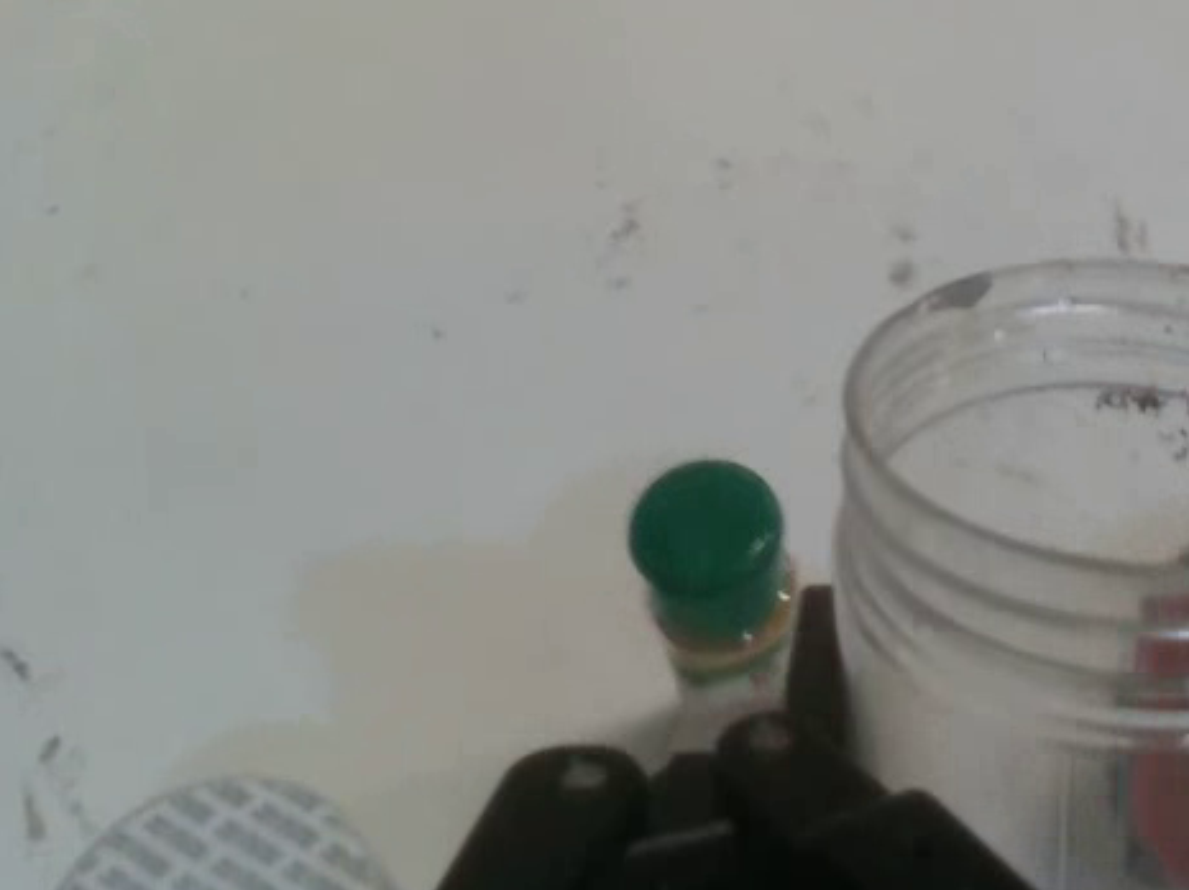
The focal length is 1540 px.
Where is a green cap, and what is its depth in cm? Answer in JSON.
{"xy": [707, 525], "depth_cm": 35.0}
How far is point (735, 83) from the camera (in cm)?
59.9
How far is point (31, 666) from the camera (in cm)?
45.3
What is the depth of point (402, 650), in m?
0.45
